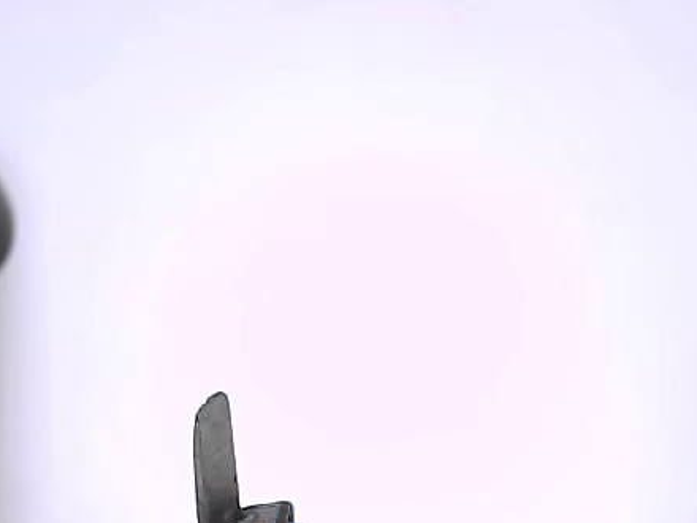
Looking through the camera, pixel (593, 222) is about 316 millimeters away.
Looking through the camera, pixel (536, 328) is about 301 millimeters away.
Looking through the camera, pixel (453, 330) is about 302 millimeters away.
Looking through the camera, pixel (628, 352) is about 297 millimeters away.
